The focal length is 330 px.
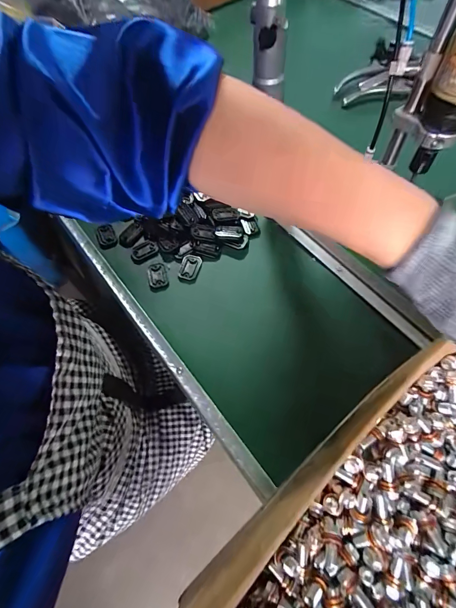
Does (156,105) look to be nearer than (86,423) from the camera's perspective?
Yes

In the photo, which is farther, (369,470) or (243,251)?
(243,251)

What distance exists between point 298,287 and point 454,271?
0.318 metres

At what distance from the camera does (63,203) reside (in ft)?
0.802

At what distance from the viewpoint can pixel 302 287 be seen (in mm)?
483

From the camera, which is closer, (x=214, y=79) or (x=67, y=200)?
(x=214, y=79)

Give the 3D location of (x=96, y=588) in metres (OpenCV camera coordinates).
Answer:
(-0.356, 0.770, 0.862)

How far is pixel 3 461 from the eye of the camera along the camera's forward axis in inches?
7.59

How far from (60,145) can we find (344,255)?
39.0 centimetres

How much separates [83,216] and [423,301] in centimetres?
25.4

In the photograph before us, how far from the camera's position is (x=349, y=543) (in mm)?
268

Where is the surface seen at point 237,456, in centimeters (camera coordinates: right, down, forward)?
(1.1, 16.9, 35.8)

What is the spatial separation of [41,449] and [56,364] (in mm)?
57

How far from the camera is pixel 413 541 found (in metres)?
0.274

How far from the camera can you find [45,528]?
0.716 ft

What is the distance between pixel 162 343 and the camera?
0.423 meters

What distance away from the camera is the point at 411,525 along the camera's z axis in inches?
10.65

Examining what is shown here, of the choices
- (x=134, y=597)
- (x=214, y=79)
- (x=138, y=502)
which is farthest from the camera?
(x=134, y=597)

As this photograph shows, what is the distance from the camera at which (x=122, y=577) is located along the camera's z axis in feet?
2.908

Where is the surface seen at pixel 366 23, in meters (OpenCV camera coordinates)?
(0.357, -0.721, 0.864)

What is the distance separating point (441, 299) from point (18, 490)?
270mm

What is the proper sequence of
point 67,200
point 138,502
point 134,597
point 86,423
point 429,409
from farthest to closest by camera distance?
point 134,597
point 138,502
point 429,409
point 86,423
point 67,200

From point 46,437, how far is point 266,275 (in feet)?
1.174
